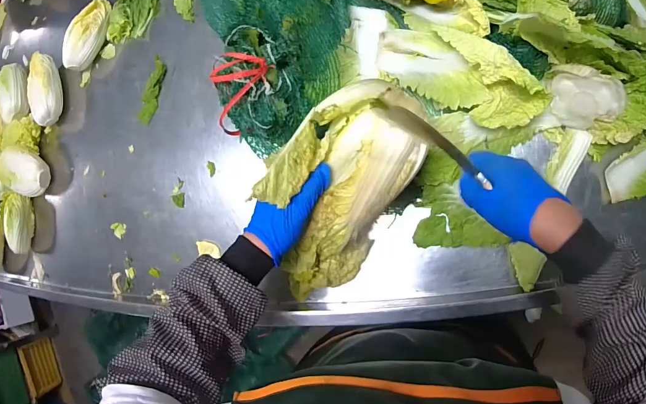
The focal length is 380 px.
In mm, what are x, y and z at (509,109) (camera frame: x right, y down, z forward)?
(220, -109, 401)

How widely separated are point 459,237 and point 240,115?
324 millimetres

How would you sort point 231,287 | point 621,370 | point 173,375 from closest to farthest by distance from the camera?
1. point 621,370
2. point 173,375
3. point 231,287

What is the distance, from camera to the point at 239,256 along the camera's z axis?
0.402 meters

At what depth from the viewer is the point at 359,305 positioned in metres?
0.505

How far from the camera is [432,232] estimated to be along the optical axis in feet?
1.572

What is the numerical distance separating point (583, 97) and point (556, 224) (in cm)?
22.1

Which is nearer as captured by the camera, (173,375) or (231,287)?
(173,375)

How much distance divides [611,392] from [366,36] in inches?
20.45

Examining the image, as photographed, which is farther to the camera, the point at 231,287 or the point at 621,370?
the point at 231,287

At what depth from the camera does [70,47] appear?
22.48 inches

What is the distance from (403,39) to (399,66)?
37mm

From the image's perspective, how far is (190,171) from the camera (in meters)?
0.559

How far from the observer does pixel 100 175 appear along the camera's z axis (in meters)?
0.611

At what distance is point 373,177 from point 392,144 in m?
0.039

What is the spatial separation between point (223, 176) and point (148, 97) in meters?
0.197

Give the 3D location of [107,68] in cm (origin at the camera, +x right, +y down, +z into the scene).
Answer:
(-43.5, -25.0, 62.6)

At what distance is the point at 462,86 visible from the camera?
421mm

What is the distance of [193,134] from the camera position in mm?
559

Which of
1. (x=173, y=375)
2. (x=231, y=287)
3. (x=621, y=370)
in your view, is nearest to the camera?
(x=621, y=370)

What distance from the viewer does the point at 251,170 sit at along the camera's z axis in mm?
536

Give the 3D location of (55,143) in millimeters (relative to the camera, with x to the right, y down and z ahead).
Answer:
(-593, -112, 670)
